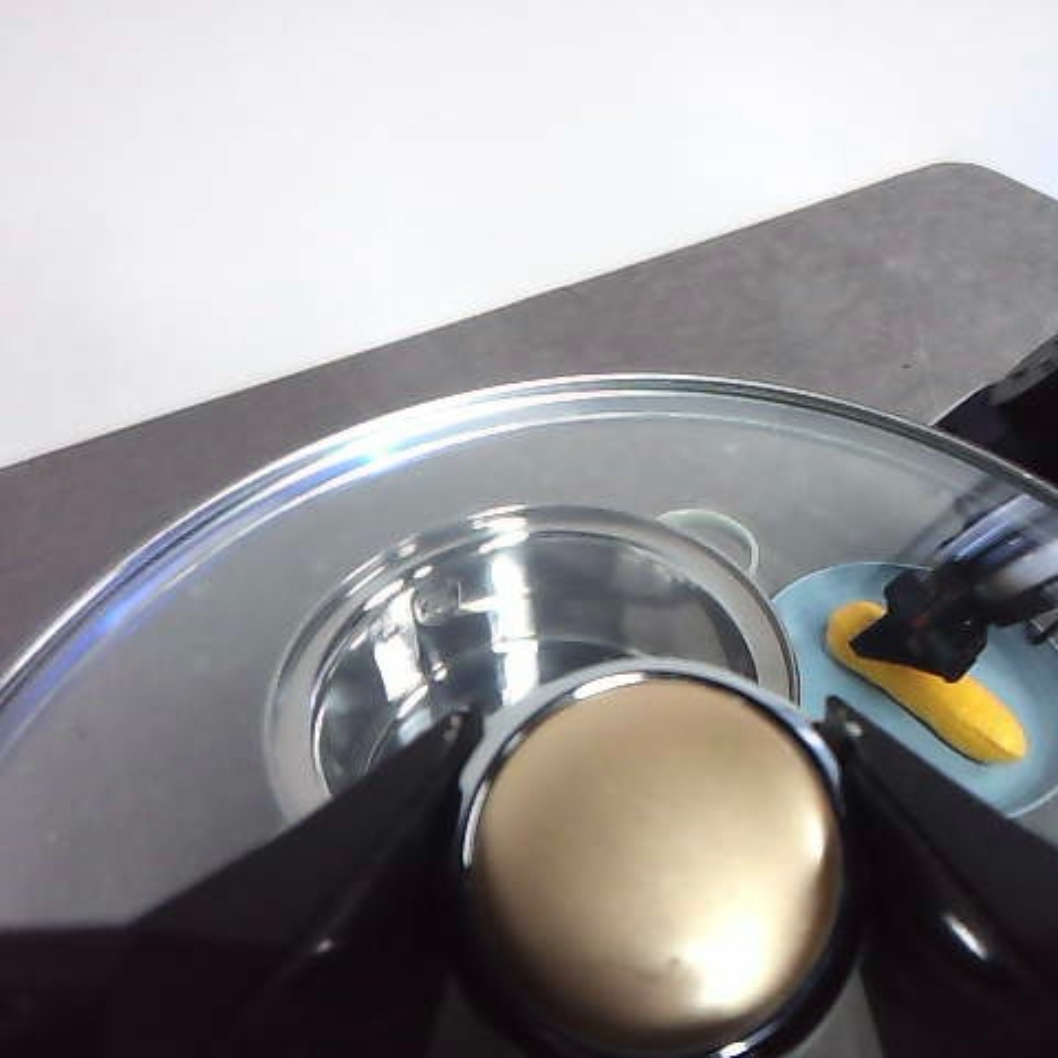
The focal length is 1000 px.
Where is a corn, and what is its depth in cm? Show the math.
Pixel: (931, 688)
Edge pixels: (831, 614), (1021, 757)
Size in the image = √((1021 - 831)² + (757 - 614)²) = 238 px
True size ≈ 13.7 cm
Distance from the camera = focal length · true size / size in the image = 1000 · 13.7 / 238 = 57.6 cm
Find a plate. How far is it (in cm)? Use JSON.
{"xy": [1045, 719], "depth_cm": 59.3}
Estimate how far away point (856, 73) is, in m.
1.03
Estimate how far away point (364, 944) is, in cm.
8.8
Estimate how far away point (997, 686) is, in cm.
61.6
